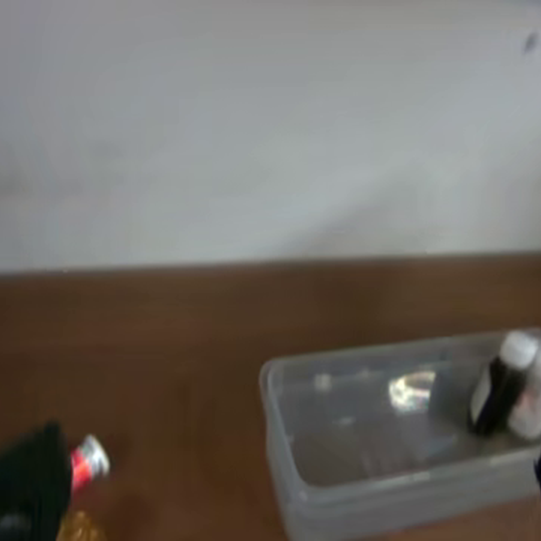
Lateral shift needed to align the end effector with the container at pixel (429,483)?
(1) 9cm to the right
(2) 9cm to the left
1
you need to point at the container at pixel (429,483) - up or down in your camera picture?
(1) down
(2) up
1
